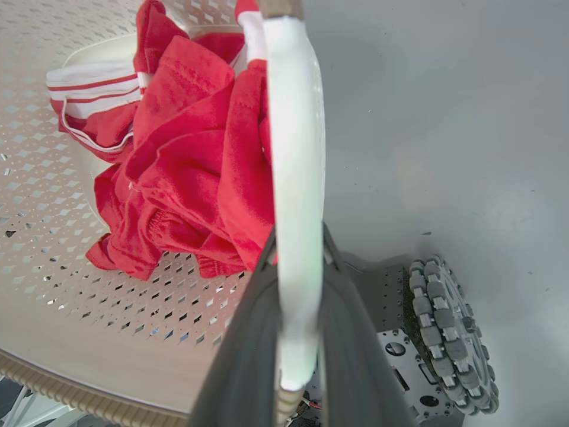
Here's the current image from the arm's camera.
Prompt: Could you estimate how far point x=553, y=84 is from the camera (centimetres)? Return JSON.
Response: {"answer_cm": 18.3}

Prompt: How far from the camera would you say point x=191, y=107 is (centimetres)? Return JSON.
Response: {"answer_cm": 16.6}

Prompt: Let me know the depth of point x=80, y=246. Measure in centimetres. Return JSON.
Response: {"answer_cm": 26.1}

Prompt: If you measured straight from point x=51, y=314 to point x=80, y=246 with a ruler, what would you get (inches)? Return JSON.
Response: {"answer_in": 2.6}

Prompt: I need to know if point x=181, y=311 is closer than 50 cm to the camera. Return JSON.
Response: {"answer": true}

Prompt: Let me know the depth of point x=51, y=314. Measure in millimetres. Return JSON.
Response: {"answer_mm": 212}

